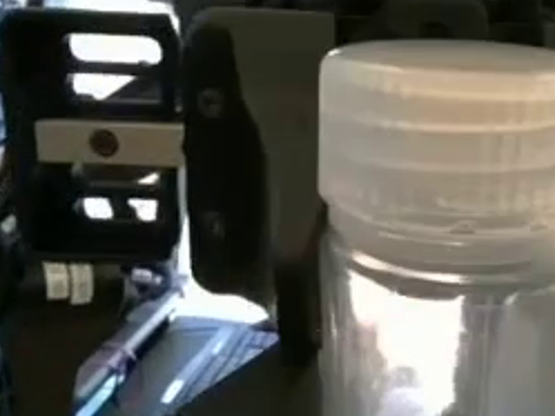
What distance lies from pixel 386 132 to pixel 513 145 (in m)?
0.014

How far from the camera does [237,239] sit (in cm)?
15.4

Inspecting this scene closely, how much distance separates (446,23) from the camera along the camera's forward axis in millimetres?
151

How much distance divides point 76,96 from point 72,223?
31 mm

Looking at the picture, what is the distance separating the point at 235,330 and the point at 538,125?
127.3 centimetres

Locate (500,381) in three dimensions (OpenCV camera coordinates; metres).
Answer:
(0.027, 0.021, 0.085)

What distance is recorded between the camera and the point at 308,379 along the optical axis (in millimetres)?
87

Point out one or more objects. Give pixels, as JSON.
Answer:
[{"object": "clear pill bottle", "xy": [460, 312]}]

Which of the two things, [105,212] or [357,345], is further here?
[105,212]

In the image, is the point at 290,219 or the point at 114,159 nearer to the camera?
the point at 290,219

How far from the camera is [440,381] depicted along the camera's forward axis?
0.282 feet

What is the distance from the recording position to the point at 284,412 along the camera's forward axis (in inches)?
3.04

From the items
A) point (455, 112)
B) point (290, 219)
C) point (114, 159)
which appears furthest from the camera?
point (114, 159)

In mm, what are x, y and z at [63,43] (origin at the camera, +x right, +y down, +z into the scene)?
(-46, -36, 170)

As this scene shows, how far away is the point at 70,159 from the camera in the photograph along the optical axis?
17.3cm

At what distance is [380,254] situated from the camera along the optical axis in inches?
3.32

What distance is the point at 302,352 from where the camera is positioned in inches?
3.71
